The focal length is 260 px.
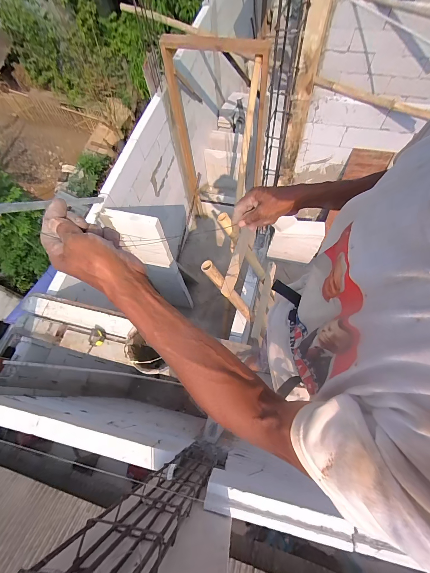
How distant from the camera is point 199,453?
117.5cm

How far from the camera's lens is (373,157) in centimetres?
226.9

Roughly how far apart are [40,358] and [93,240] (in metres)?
1.658

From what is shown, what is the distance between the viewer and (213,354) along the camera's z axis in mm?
323

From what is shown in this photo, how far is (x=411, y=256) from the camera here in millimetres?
196

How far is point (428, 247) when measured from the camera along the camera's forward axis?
7.23 inches

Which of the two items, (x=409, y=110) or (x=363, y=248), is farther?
(x=409, y=110)

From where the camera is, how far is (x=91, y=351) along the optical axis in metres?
1.409

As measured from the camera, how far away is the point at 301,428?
23.2cm

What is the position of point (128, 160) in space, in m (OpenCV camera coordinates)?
(-0.654, -0.951, 2.124)

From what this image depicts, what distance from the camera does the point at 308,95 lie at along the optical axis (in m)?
2.004

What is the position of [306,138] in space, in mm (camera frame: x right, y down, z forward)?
(777, -1238, 2307)

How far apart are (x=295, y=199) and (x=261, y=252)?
116.3cm

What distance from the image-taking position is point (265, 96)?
205.6 cm

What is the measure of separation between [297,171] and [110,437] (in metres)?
2.644

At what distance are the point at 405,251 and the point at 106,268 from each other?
28.7 cm

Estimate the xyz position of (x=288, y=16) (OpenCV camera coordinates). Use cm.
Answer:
(21.1, -76.0, 80.6)

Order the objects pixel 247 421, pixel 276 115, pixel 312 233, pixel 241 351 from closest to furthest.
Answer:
pixel 247 421, pixel 276 115, pixel 241 351, pixel 312 233

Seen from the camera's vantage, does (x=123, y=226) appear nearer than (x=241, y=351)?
No

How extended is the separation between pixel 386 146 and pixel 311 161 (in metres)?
0.591

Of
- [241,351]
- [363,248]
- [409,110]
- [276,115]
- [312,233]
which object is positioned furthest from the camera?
[312,233]

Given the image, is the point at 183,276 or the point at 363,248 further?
the point at 183,276

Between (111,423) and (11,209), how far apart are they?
1.081 meters
